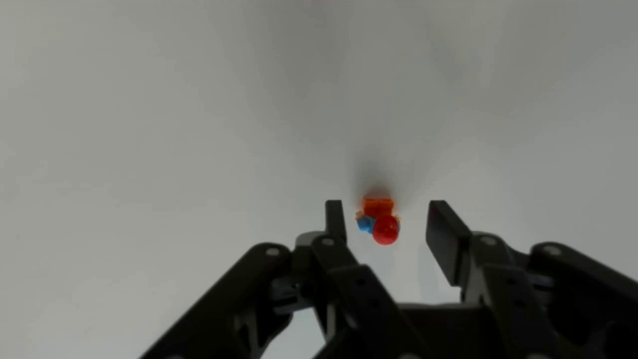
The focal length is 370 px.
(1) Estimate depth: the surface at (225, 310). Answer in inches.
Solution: about 3.6 inches
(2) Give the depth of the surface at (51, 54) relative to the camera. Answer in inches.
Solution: about 7.1 inches
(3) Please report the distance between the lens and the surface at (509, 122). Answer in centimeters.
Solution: about 18.7 centimeters
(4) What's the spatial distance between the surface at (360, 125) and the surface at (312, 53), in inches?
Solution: about 1.7 inches
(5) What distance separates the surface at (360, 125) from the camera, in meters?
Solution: about 0.188 meters
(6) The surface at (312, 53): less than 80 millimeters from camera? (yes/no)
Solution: no
